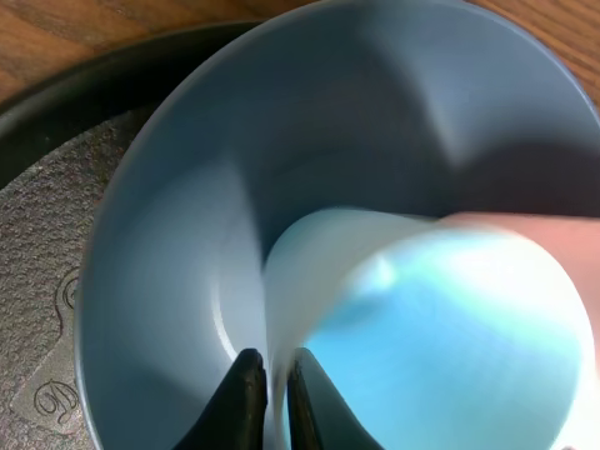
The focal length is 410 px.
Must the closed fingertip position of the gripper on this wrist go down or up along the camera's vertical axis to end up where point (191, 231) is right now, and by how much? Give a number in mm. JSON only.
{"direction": "up", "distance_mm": 32}

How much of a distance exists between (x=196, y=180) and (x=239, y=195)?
21 mm

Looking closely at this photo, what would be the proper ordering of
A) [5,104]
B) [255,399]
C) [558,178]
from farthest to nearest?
1. [558,178]
2. [5,104]
3. [255,399]

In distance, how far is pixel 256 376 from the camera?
0.260ft

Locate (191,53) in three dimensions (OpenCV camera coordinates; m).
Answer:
(-0.038, -0.061, 0.141)

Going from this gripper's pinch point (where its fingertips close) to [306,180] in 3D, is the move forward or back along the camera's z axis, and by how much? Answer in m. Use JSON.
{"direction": "forward", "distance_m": 0.069}

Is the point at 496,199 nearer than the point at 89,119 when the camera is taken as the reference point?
No

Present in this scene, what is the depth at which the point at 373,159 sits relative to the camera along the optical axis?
0.562 feet

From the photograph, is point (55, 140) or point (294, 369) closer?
point (294, 369)

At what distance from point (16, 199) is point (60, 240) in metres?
0.020

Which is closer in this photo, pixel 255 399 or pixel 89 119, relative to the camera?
pixel 255 399

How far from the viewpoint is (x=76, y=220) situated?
0.140 m

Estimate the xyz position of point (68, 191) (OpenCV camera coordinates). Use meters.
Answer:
(-0.082, -0.012, 0.138)

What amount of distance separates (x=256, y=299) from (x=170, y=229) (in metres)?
0.049

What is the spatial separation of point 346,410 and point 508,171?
142 millimetres

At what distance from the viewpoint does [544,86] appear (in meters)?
0.146

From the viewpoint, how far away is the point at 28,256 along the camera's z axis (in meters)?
0.136

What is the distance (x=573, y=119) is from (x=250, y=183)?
0.391 ft

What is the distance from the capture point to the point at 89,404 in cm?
10.8

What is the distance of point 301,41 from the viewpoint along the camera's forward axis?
121 mm

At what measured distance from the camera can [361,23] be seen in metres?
0.122

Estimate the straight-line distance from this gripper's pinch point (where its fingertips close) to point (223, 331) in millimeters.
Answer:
66

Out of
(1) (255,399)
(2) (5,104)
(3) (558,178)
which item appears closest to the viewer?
(1) (255,399)

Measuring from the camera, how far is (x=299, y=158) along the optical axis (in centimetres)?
15.9

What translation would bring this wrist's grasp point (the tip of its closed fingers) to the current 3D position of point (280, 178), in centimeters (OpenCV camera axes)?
(-0.1, -5.2, 6.3)

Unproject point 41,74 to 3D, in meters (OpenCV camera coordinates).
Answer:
(-0.088, -0.052, 0.133)

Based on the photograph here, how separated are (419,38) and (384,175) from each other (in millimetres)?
58
